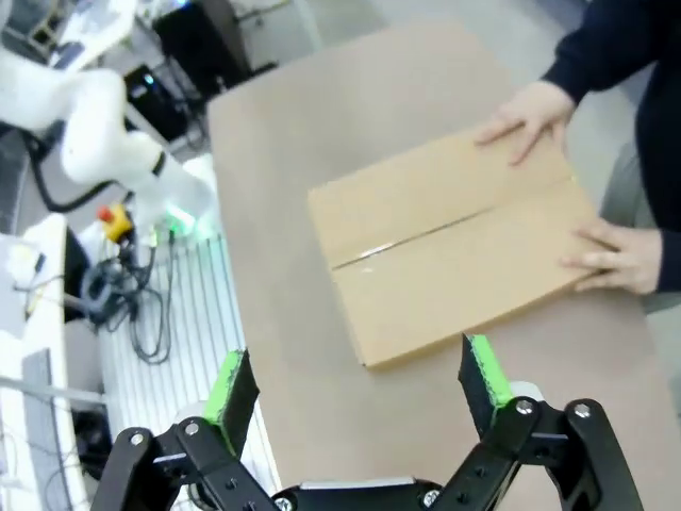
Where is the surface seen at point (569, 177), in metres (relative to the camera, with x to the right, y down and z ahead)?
(0.315, -0.119, 0.441)

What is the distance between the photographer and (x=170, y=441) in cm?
9.5

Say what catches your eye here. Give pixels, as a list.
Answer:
- box (447, 256)

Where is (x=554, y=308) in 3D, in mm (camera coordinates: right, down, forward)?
(304, 57, 470)

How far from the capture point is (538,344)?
1.513 feet

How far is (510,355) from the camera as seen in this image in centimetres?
47.0

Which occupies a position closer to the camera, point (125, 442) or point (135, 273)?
point (125, 442)

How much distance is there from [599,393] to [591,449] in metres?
0.460

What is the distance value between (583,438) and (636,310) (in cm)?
50.1

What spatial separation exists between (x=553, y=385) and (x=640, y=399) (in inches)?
5.32

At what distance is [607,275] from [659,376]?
0.584ft

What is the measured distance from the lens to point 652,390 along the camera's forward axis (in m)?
0.372

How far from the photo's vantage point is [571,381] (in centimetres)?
42.6

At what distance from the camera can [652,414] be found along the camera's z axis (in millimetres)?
358

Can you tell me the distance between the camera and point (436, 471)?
43.9cm

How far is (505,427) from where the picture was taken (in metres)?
0.082

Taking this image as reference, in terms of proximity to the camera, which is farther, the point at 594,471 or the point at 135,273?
the point at 135,273
